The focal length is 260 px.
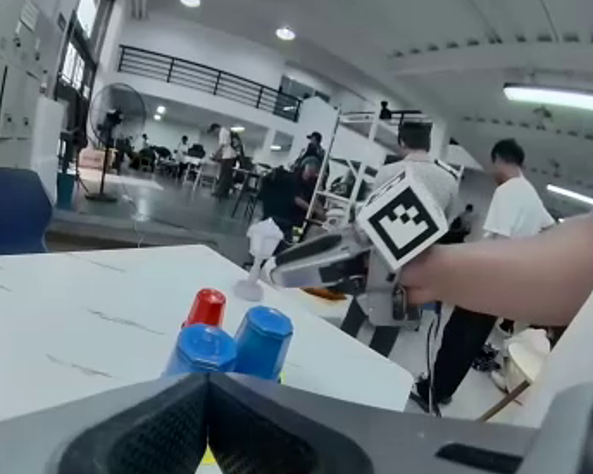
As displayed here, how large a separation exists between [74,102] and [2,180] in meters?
2.62

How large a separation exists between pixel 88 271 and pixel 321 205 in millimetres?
2931

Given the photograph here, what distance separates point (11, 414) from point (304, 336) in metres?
0.51

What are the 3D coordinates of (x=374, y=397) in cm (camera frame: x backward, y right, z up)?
(-43.0, 15.1, -27.2)

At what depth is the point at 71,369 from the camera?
0.717 ft

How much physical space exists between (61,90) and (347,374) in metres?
4.05

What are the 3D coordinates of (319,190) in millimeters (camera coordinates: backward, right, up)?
(-3147, 281, 542)

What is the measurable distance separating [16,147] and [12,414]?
6.085 feet

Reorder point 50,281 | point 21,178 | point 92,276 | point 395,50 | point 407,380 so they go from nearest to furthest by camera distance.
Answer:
point 50,281
point 92,276
point 407,380
point 21,178
point 395,50

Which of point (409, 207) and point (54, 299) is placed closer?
point (409, 207)

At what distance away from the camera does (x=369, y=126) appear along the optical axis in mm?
2746

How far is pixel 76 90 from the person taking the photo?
7.747ft

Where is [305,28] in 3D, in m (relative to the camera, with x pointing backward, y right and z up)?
(-2.570, 0.262, 2.298)

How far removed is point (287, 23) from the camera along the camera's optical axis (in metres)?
2.47

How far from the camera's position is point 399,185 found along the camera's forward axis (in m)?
0.26

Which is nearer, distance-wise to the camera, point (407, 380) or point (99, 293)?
point (99, 293)

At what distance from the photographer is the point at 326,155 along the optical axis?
311.0 centimetres

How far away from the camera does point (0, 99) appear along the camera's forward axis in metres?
0.69

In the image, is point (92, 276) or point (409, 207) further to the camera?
point (92, 276)

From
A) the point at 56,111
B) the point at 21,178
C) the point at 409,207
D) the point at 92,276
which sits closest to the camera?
the point at 409,207

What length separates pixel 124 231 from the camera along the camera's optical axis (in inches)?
82.50

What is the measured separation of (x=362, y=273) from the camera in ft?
0.95
